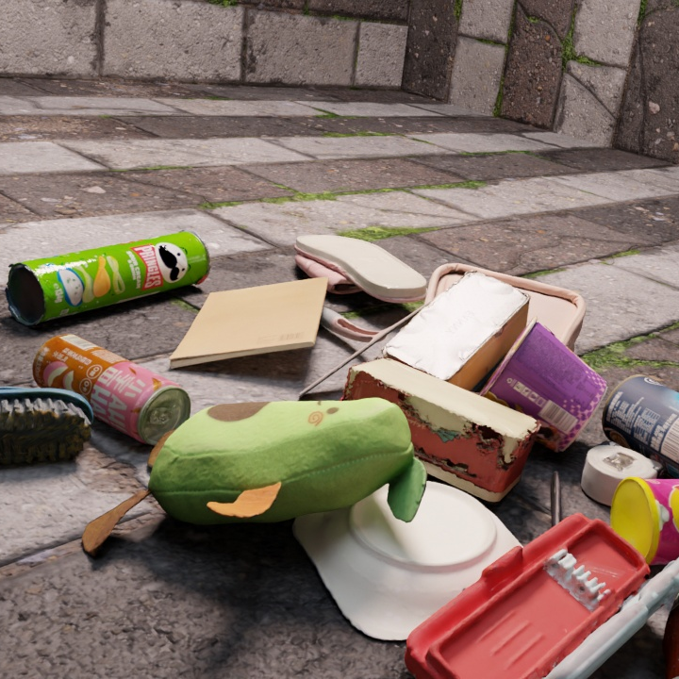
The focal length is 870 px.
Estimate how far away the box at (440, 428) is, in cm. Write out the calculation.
Edges: (344, 389), (524, 467)
Actual span across the view ≈ 17.4 cm
Apparent span = √((524 - 344)² + (467 - 389)²) = 196 px
Distance from the camera = focal length · actual span / apparent span = 870 · 17.4 / 196 = 77.2 cm
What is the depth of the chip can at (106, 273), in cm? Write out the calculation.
Edges: (6, 298), (207, 249)
Actual span across the view ≈ 24.1 cm
Apparent span = √((207 - 6)² + (298 - 249)²) = 207 px
Distance from the camera = focal length · actual span / apparent span = 870 · 24.1 / 207 = 101.3 cm
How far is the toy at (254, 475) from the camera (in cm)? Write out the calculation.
Edges: (89, 523), (424, 488)
Actual span across the view ≈ 25.1 cm
Apparent span = √((424 - 89)² + (523 - 488)²) = 337 px
Distance from the camera = focal length · actual span / apparent span = 870 · 25.1 / 337 = 64.8 cm
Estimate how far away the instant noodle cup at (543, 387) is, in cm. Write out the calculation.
Edges: (505, 356), (586, 424)
Actual span across the view ≈ 10.3 cm
Apparent span = √((586 - 505)² + (424 - 356)²) = 106 px
Distance from the camera = focal length · actual span / apparent span = 870 · 10.3 / 106 = 84.5 cm
